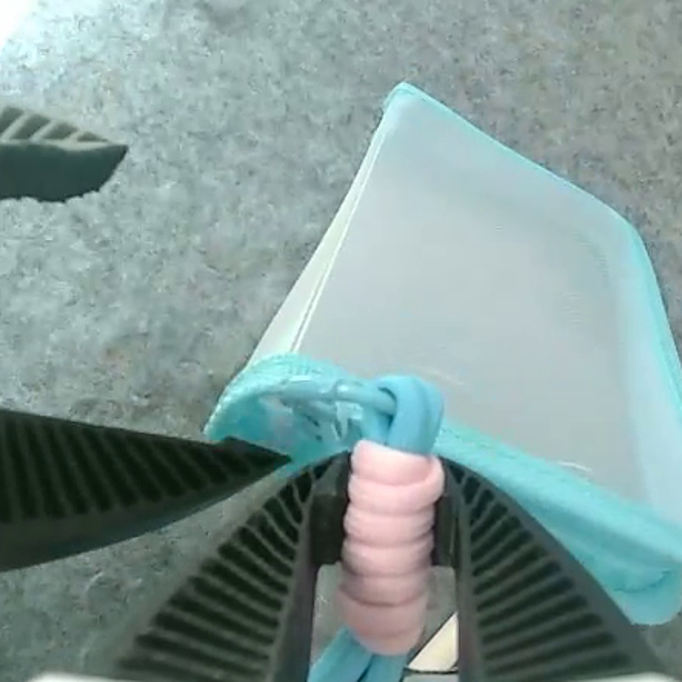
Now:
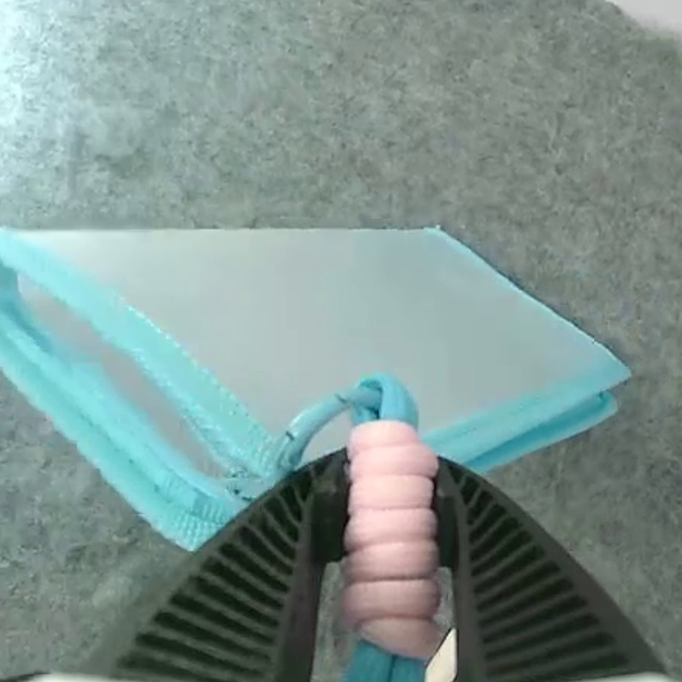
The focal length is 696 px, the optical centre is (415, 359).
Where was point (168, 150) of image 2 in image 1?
[273, 17]
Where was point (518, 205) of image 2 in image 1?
[624, 162]
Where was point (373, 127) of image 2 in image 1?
[491, 50]
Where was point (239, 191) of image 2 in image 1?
[341, 77]
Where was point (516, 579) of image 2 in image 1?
on the gripper
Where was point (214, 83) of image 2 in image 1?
out of view
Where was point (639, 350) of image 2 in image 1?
out of view
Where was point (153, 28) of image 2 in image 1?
out of view
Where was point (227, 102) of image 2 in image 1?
out of view
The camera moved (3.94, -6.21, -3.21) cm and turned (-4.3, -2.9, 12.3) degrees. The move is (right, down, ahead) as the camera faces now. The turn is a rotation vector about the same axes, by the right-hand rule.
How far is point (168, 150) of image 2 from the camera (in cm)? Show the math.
Match in image 1: (273, 17)
Lens distortion: small
With the camera's turn undone = (273, 17) rotated by (4.3, 2.9, -12.3) degrees = (227, -9)
Disparity in y = -9 - 150 = -159 px
Pixels from centre = -9 - 359 = -368 px
Depth = (focal length × move down - pixels from centre × move ahead) / disparity = (696 × (-6.21) - (-368) × (-3.21)) / (-159) = (-4322.16 - 1181.28) / (-159) = -5503.44 / (-159) = 34.6 cm
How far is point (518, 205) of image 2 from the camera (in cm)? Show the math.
Match in image 1: (624, 162)
Lens distortion: small
With the camera's turn undone = (624, 162) rotated by (4.3, 2.9, -12.3) degrees = (614, 55)
Disparity in y = 55 - 205 = -150 px
Pixels from centre = 55 - 359 = -304 px
Depth = (focal length × move down - pixels from centre × move ahead) / disparity = (696 × (-6.21) - (-304) × (-3.21)) / (-150) = (-4322.16 - 975.84) / (-150) = -5298 / (-150) = 35.3 cm
